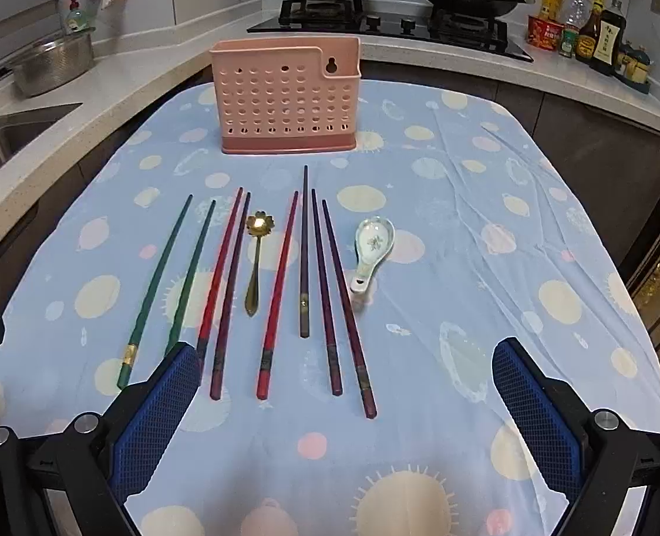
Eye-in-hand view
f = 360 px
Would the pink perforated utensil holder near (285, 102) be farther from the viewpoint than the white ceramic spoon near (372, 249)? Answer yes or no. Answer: yes
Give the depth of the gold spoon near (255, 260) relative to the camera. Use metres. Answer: 0.334
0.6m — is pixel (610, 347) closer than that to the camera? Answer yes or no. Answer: yes
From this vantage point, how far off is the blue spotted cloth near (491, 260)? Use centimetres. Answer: 33.4
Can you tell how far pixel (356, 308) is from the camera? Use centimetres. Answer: 29.9
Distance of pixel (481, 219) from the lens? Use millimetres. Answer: 377
